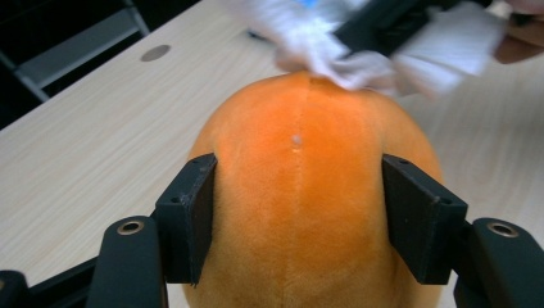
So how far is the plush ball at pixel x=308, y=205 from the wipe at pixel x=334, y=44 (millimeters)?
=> 64
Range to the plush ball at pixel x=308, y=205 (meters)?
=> 0.075
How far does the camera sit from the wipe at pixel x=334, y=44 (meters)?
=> 0.104
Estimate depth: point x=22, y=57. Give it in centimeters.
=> 143.7
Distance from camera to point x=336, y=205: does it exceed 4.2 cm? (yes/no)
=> Yes
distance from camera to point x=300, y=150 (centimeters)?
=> 7.9
